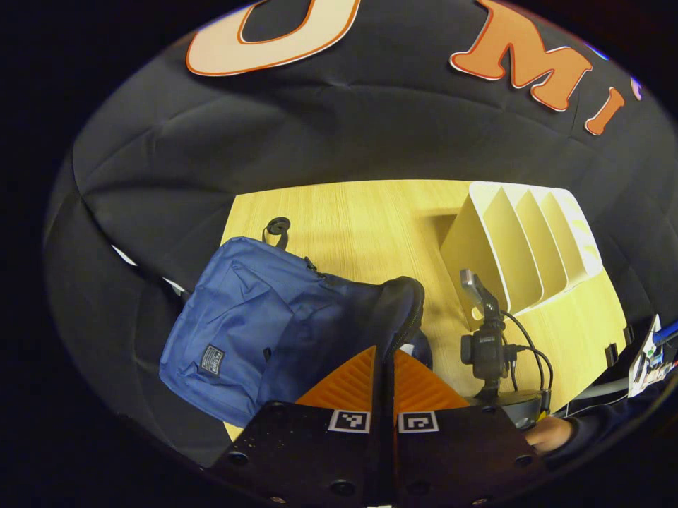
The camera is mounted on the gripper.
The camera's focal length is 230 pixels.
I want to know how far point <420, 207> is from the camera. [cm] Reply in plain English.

Point <420, 207> appears at a camera distance of 54.5 cm.

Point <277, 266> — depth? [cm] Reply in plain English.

The distance between the lens and point <277, 266> is 32.6 cm.

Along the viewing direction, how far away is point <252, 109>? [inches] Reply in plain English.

The camera sees point <252, 109> at a depth of 12.8 in.

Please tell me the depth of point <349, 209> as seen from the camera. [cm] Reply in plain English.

In camera coordinates, point <349, 209> has a depth of 54.7 cm.

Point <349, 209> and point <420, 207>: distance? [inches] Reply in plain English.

The distance from point <349, 209> to point <420, 207> is 7.3 in.

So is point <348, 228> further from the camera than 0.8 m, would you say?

No.

